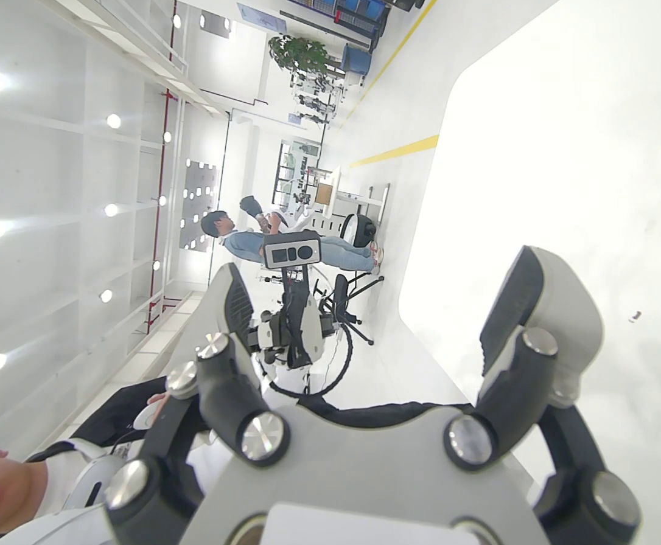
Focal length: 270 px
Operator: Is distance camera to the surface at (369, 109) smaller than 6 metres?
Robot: yes
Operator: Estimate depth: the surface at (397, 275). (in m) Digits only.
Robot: 2.33
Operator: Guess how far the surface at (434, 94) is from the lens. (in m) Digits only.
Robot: 2.02
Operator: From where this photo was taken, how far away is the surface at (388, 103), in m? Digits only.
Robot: 3.19
